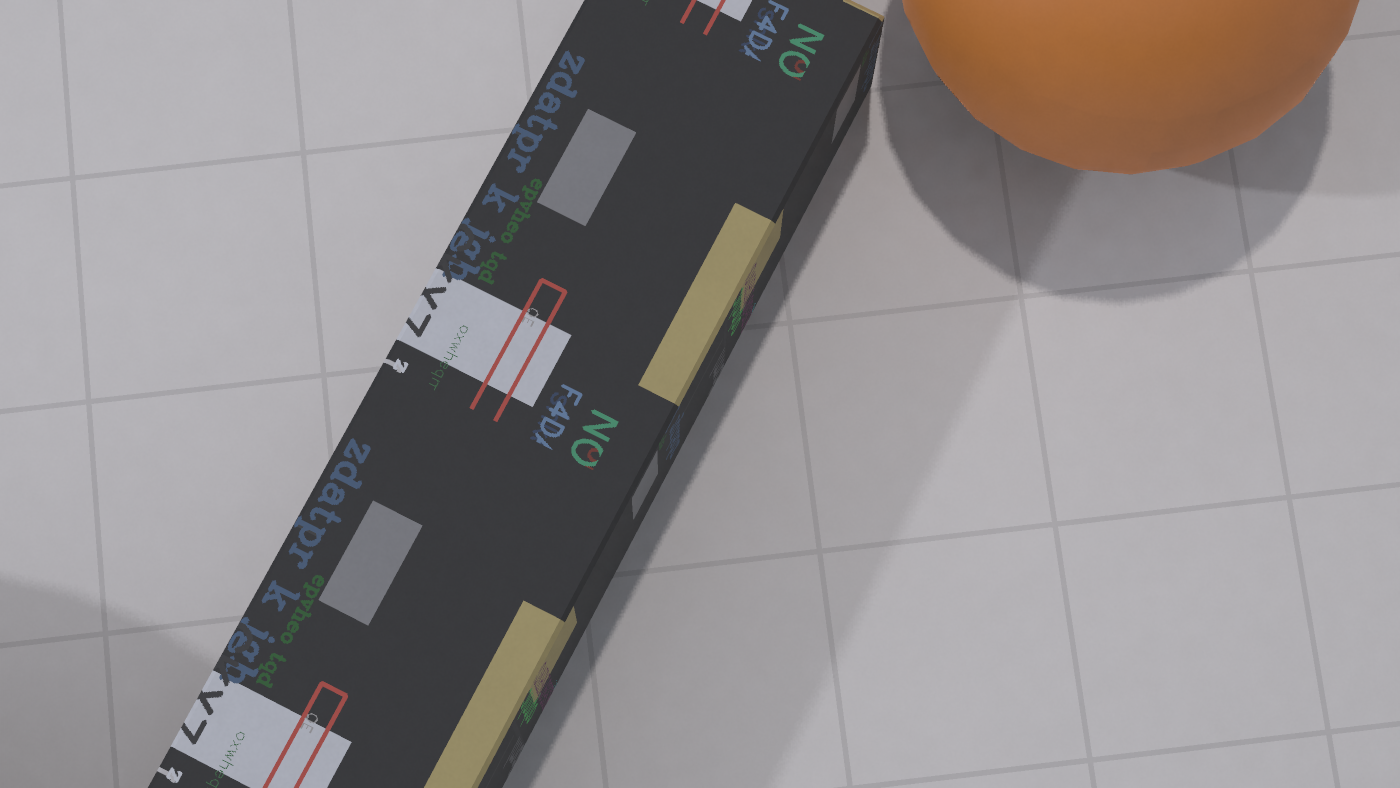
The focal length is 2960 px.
### Work out how far the spot at pixel <1266, 0> is from the camera's viewpoint. Measure in m. Round it.
0.48 m

### Is the spot at pixel <639, 287> nearer than 0.2 m to the camera or not? Answer yes or no.
No

### Checking: how far is the spot at pixel <985, 680> from my camera right now in m? Round it.
0.52 m

### I'd like the distance from the camera to the spot at pixel <507, 586>. Measure in m. Round it.
0.48 m

### Find the distance between the spot at pixel <416, 307> and the camera. Measure in m. Round it.
0.49 m

